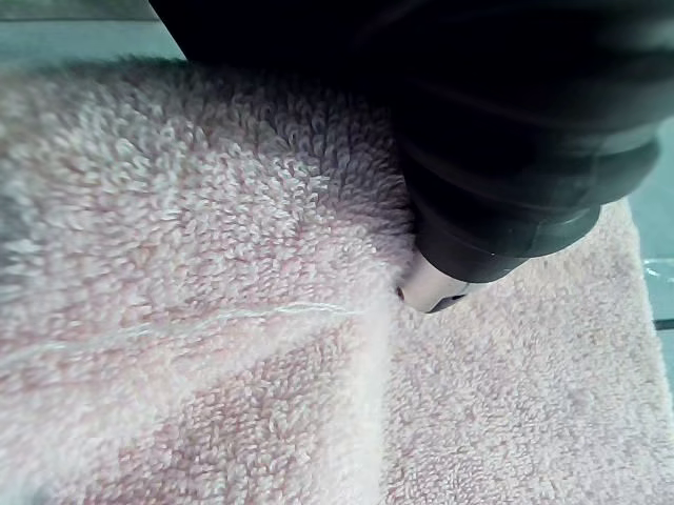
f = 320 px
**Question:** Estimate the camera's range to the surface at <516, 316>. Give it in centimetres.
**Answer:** 11.0

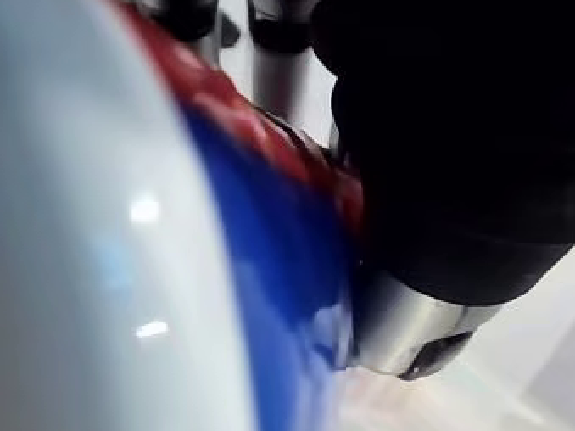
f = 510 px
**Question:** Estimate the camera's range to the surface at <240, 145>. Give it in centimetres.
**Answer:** 5.9

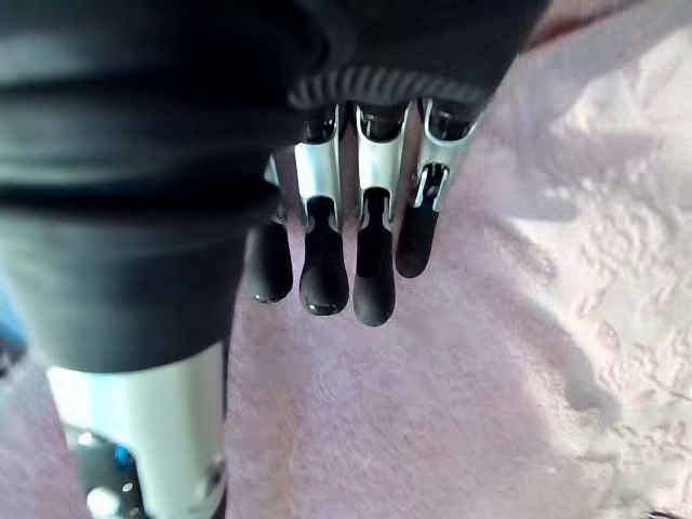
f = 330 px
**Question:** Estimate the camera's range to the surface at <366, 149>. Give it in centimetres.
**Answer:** 12.1

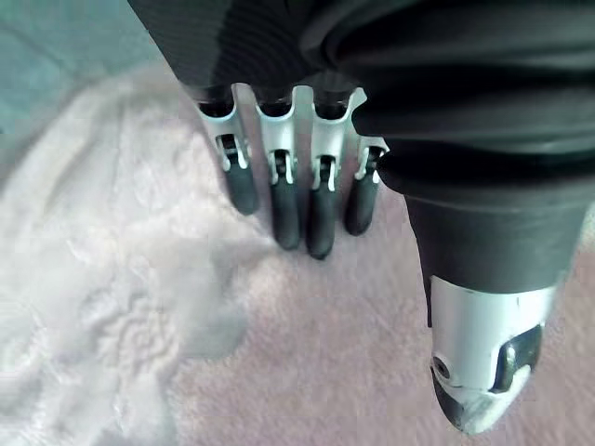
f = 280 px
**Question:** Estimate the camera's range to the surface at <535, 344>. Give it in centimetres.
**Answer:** 6.2

